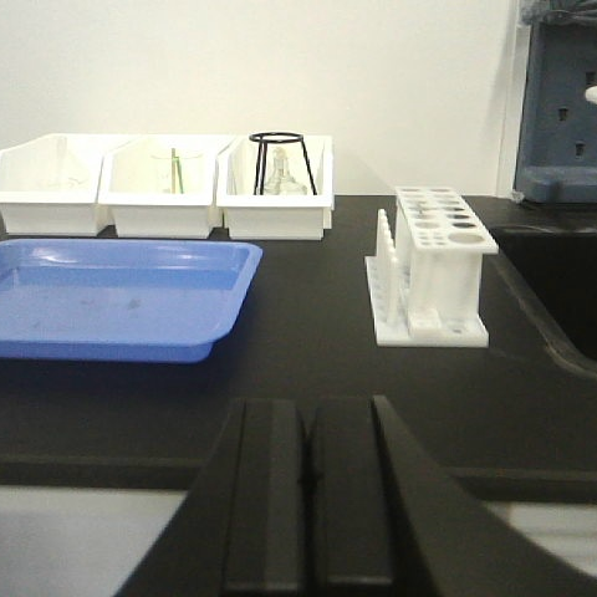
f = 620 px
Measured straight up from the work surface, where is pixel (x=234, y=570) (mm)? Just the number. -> 204
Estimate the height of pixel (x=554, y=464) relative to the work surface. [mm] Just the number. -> 0
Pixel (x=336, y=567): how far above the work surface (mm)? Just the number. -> 200
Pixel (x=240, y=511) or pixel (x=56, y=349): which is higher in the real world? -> pixel (x=240, y=511)
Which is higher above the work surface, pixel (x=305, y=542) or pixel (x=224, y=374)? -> pixel (x=305, y=542)
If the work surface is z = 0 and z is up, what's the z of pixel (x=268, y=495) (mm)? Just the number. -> 200
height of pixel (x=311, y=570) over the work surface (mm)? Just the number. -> 201
